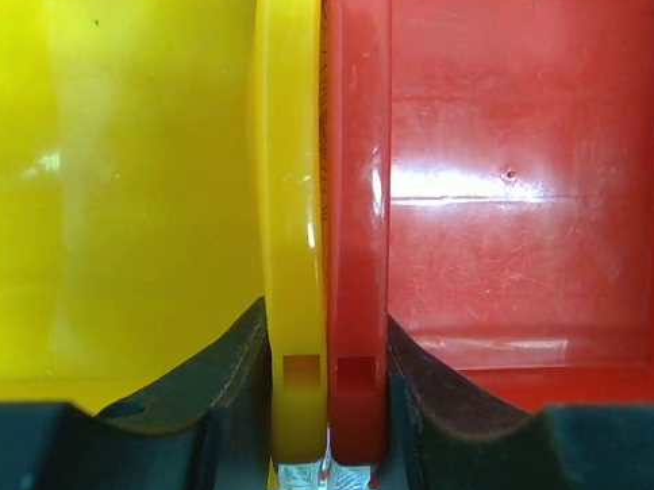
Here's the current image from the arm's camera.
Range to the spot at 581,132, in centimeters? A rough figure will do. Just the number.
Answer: 17
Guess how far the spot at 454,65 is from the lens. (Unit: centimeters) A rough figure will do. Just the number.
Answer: 17
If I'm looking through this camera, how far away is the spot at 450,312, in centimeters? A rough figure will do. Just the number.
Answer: 18
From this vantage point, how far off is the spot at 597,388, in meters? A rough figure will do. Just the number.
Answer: 0.18
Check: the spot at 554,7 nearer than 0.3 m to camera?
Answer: yes
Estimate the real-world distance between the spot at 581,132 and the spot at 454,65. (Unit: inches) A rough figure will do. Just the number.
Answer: 2
